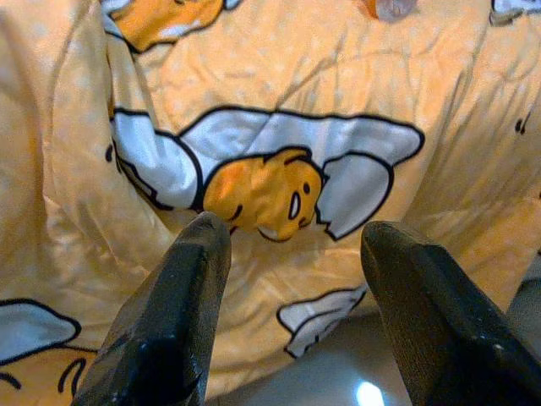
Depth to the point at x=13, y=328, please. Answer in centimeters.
31.3 centimeters

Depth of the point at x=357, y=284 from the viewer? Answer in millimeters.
440 millimeters

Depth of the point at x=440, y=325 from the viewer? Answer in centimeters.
6.3 centimeters

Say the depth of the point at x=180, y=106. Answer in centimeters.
32.1 centimeters

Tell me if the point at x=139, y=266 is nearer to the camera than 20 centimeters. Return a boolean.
false

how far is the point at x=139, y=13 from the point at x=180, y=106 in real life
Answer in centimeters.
12.9 centimeters

